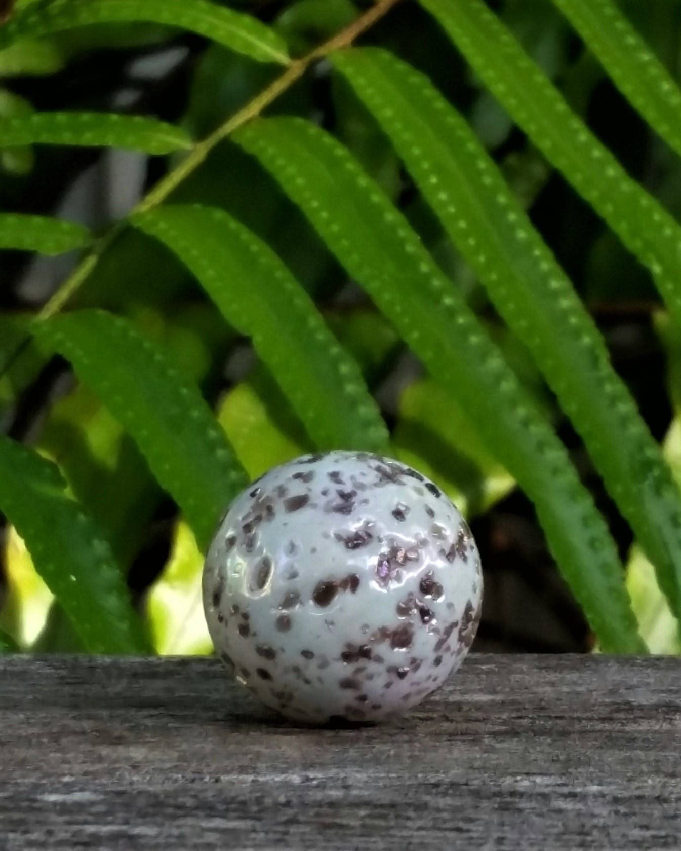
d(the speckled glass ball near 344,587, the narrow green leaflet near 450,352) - 0.044 m
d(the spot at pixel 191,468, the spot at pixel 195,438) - 0.003 m
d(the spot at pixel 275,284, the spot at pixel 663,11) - 0.070 m
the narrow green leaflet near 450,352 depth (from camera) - 0.136 m
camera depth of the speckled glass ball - 0.096 m
